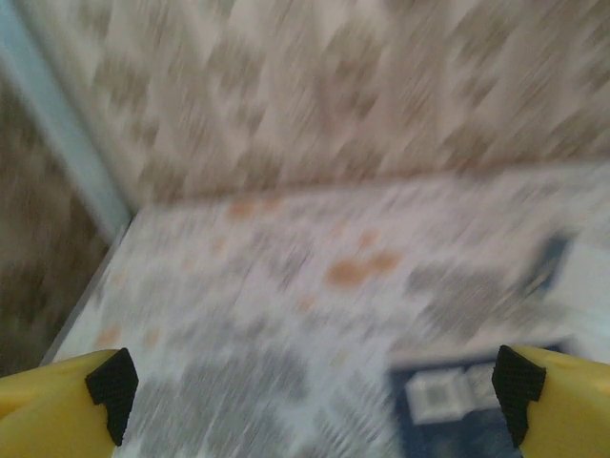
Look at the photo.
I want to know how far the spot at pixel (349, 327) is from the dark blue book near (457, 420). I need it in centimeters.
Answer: Approximately 10.9 cm.
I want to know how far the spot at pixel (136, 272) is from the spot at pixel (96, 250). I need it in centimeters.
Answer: Approximately 13.2 cm.
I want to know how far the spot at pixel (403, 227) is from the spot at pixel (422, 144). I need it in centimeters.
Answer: Approximately 14.4 cm.
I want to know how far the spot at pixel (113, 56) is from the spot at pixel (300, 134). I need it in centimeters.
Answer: Approximately 23.7 cm.
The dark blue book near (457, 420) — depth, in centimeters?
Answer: 24.4 cm, roughly.
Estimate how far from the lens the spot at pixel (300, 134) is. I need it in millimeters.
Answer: The camera is 488 mm from the spot at pixel (300, 134).
